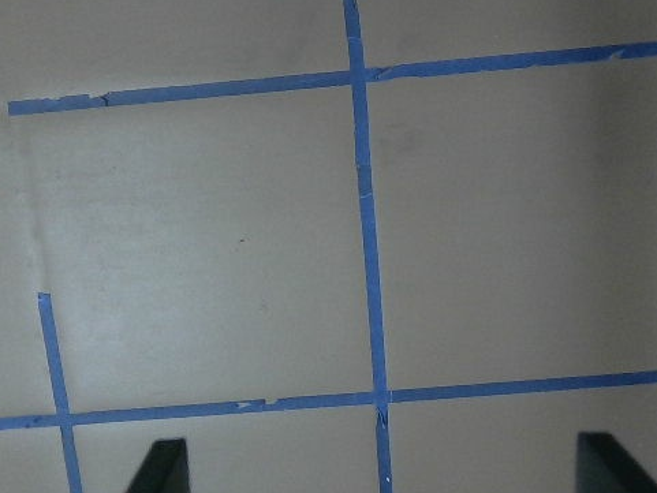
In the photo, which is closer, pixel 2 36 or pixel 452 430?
pixel 2 36

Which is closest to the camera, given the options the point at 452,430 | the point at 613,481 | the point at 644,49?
the point at 613,481

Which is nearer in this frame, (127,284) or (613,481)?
(613,481)

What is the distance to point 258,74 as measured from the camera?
0.444 meters

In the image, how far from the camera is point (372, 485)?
0.520 meters

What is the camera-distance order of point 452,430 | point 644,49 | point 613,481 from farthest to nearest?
point 452,430, point 644,49, point 613,481

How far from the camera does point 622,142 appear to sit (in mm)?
451

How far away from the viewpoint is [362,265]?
1.561ft

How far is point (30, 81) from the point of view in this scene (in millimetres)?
447

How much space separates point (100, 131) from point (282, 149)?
0.132m

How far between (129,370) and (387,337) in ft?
0.663

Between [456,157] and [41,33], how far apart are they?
1.005 feet

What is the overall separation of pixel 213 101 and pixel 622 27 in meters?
0.289

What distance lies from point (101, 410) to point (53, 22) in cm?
29.5

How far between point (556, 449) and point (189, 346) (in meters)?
0.302

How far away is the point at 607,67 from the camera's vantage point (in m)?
0.439

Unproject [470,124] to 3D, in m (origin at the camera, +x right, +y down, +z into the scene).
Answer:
(0.101, -0.087, 0.450)

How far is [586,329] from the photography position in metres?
0.486

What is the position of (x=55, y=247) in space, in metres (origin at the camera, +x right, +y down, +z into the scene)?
(-0.205, 0.001, 0.475)

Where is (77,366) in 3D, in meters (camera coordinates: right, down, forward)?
(-0.196, 0.093, 0.497)

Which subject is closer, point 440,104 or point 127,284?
point 440,104

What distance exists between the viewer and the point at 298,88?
445 millimetres

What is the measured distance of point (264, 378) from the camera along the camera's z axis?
499 mm
